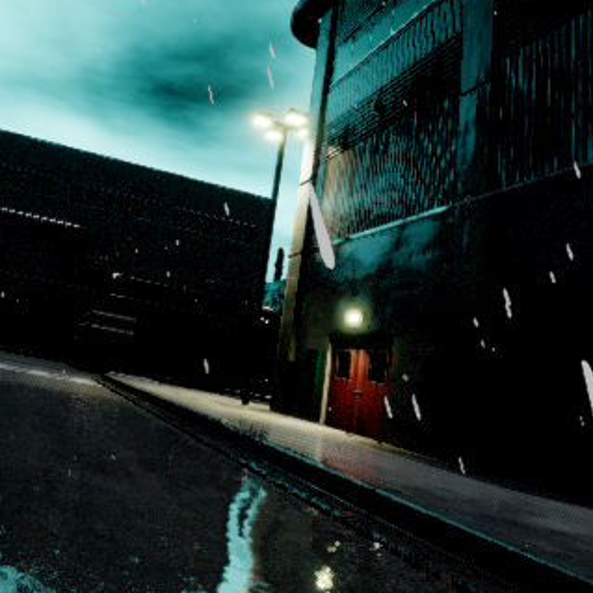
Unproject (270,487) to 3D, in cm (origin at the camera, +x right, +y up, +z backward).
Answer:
(-33, -191, -661)

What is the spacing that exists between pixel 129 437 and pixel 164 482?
2.72 meters

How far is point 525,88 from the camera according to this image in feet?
39.2

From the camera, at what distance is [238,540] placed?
4.21 m

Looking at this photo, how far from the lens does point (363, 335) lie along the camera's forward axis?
52.3ft

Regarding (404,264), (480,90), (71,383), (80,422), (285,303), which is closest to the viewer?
(80,422)

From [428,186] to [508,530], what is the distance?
9961 mm

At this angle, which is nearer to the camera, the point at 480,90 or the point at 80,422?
the point at 80,422

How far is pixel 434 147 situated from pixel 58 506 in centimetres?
1235

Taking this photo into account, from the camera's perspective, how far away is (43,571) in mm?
2788

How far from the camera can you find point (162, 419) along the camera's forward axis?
11660mm

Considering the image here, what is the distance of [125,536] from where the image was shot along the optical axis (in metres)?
3.65

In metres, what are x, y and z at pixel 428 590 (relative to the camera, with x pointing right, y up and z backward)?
(0.73, -1.70, -4.15)

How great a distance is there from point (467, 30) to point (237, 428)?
1002cm

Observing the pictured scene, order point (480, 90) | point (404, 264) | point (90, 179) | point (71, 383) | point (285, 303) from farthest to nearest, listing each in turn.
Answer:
point (90, 179) > point (285, 303) > point (71, 383) > point (404, 264) > point (480, 90)

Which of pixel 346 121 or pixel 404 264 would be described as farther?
pixel 346 121

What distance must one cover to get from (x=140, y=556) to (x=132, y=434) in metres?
5.44

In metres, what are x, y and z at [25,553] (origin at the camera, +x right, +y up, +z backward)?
(-1.34, -1.24, -2.95)

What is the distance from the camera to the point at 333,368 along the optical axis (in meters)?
17.0

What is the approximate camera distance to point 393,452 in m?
11.8

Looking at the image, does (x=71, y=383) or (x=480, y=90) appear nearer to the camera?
(x=480, y=90)

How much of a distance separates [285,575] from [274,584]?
0.23 metres

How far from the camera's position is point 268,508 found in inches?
217
